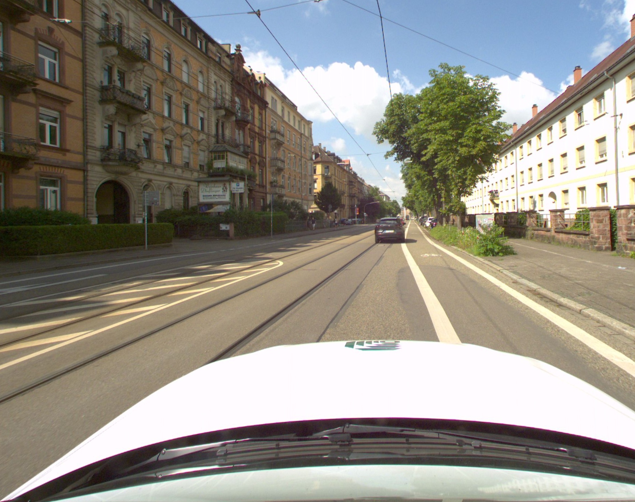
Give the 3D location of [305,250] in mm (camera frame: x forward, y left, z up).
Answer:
(17072, 463, 59)

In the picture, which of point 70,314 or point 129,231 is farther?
point 129,231

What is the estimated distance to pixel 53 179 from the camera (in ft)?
67.6

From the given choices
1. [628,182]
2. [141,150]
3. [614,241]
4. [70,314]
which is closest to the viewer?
[70,314]

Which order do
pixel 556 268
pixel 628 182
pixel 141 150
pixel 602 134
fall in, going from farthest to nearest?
1. pixel 141 150
2. pixel 602 134
3. pixel 628 182
4. pixel 556 268

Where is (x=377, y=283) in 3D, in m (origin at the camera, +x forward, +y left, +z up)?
(7.84, -1.44, -0.74)

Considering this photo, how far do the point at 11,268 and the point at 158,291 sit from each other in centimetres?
797

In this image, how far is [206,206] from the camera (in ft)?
88.8

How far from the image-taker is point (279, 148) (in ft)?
161

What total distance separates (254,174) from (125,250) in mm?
20294

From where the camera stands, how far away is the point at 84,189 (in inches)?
866

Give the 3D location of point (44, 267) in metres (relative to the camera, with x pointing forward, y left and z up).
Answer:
(12.79, 8.84, -0.43)

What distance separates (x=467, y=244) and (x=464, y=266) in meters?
5.30

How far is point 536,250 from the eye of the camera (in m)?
12.3

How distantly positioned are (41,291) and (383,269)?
815 cm

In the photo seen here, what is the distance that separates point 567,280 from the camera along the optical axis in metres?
6.87

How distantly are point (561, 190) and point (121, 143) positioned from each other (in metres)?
34.1

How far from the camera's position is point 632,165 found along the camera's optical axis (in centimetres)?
1654

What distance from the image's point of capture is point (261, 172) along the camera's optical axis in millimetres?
45105

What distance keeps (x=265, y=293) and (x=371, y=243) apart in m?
13.6

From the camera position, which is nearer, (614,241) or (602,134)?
(614,241)

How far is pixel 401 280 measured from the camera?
791 cm

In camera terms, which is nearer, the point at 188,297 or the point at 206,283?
the point at 188,297
